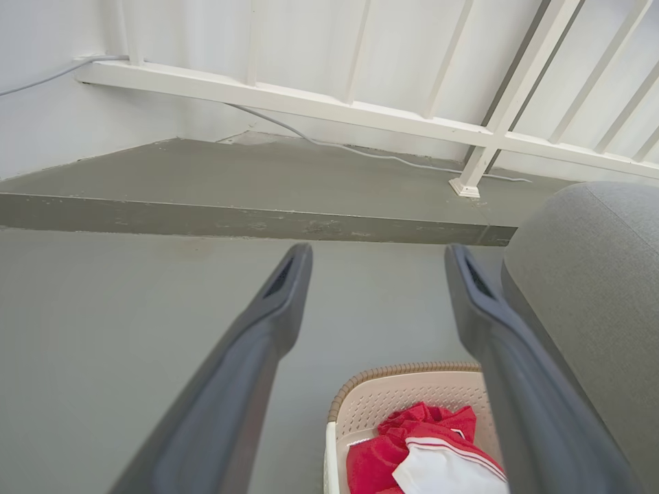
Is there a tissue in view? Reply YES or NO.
NO.
At which pixel can you see the white railing, and how far away, in cm?
(476, 130), 74.7 centimetres
Report the point-to-point distance between the spot at pixel (45, 221) and the spot at pixel (515, 300). [cm]
About 85.1 centimetres.
Where in the image can you see the basket?
(366, 405)
Give me the range from the camera to the spot at pixel (5, 405). [cm]
That's 42.5 centimetres.
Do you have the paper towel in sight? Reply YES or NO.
NO.
